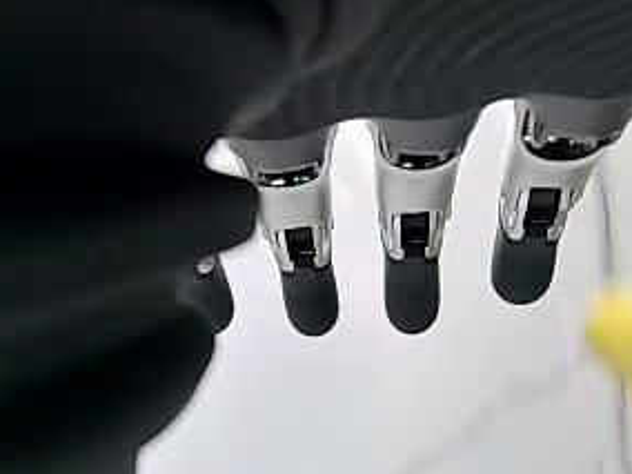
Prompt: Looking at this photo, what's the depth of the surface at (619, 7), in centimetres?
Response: The surface at (619, 7) appears at a camera distance of 8.3 cm.

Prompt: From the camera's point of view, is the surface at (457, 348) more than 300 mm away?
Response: Yes

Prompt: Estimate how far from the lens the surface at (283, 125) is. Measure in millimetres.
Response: In this image, the depth of the surface at (283, 125) is roughly 97 mm.

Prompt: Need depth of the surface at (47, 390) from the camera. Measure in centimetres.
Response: Looking through the camera, the surface at (47, 390) is about 6.2 cm away.

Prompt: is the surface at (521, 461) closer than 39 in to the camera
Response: Yes

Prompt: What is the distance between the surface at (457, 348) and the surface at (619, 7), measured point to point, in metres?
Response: The straight-line distance between the surface at (457, 348) and the surface at (619, 7) is 0.676 m.

